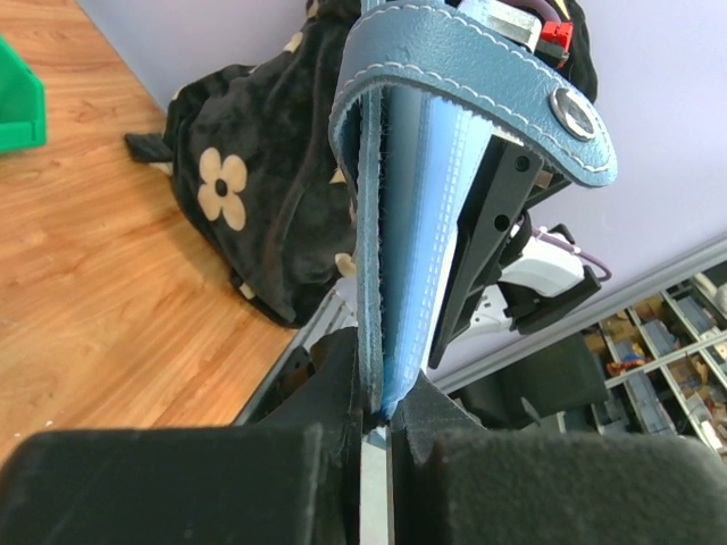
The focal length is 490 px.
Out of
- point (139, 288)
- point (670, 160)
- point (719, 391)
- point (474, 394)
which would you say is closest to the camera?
point (139, 288)

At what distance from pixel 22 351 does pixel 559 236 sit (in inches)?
22.08

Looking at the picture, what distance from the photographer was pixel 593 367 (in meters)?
2.581

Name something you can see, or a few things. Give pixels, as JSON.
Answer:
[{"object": "holder", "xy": [402, 227]}]

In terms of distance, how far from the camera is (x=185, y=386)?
0.572 meters

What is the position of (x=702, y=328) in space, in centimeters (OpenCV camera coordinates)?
(357.5, 59.2, 498.5)

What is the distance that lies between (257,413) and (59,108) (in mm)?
466

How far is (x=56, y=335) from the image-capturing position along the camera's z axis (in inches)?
18.98

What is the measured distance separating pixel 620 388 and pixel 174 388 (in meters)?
5.398

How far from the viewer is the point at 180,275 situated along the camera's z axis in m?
0.657

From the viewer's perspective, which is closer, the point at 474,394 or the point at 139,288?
the point at 139,288

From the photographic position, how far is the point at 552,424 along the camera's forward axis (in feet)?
15.919

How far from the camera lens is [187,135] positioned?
71.4 cm

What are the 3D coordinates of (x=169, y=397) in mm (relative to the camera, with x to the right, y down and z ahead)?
(-214, 139, 547)

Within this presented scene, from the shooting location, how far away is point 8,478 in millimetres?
32

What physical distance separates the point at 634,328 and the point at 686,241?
18.806ft

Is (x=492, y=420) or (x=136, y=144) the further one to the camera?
(x=492, y=420)

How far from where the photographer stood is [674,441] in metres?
0.032
